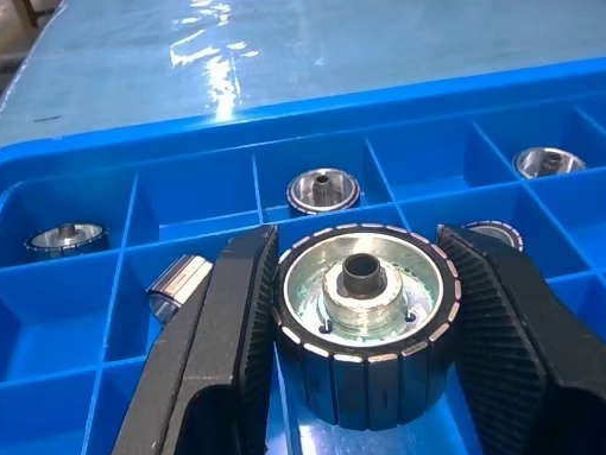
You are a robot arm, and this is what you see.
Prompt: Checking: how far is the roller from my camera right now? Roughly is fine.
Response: It's roughly 8 cm from the lens.

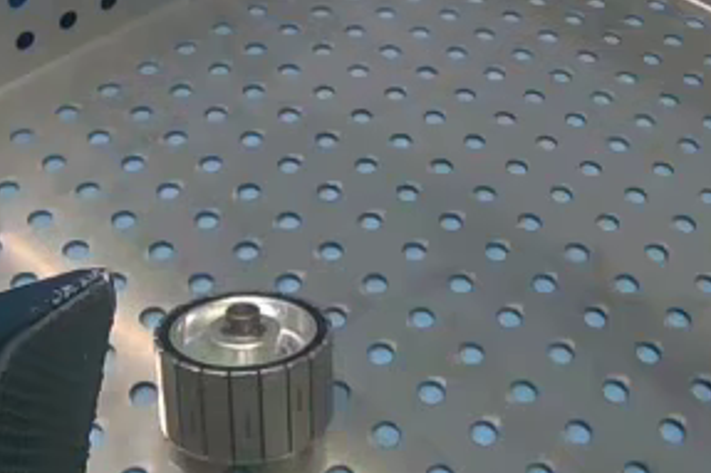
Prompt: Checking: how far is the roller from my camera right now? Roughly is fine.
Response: It's roughly 19 cm from the lens.

